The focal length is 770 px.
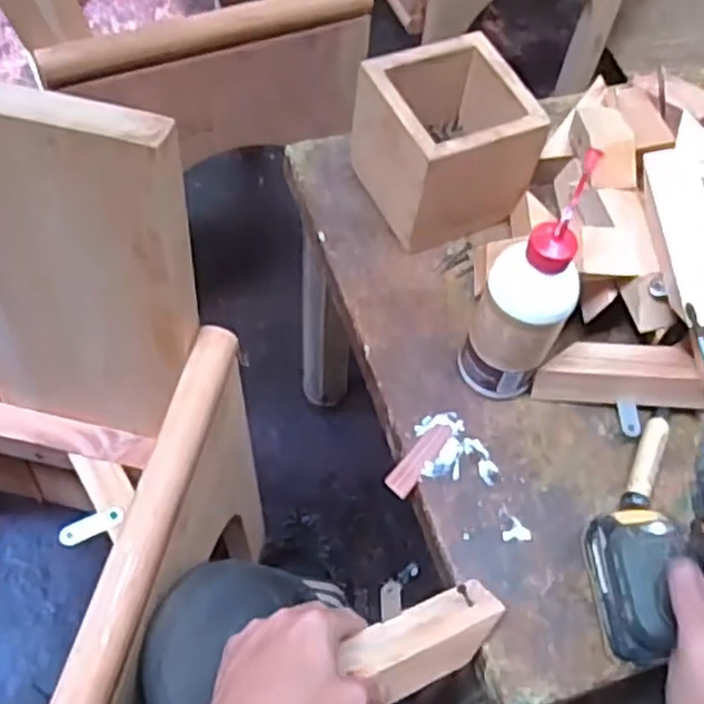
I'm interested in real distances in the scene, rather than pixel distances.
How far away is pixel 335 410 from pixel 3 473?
549 millimetres

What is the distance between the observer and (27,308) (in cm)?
65.7

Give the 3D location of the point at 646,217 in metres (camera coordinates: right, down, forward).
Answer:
(0.264, -0.120, 0.682)

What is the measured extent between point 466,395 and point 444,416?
0.101 feet

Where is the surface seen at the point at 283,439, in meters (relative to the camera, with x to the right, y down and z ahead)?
(-0.112, 0.146, 1.286)

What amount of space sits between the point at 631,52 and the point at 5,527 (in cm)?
146.1

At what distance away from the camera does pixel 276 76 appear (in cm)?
99.0

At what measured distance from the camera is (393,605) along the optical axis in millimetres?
582

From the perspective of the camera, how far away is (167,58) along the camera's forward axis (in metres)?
0.89

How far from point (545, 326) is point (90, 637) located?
16.08 inches

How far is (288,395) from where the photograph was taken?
1.33 metres

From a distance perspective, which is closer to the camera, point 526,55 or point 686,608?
point 686,608

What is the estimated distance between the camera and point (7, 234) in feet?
1.94

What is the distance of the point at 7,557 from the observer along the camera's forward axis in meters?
1.16

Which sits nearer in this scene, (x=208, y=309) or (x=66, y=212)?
(x=66, y=212)

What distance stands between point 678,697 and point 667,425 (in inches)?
11.52

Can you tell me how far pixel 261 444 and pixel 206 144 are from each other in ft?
1.61

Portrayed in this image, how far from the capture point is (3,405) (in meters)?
0.79

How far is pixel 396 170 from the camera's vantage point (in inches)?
29.41

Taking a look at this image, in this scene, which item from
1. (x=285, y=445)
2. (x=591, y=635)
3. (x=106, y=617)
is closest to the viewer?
(x=106, y=617)

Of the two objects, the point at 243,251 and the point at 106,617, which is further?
the point at 243,251

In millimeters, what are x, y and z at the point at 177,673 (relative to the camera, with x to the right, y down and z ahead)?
(-123, 228, 552)

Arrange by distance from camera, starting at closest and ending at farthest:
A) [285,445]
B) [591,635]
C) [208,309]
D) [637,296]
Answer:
[591,635], [637,296], [285,445], [208,309]
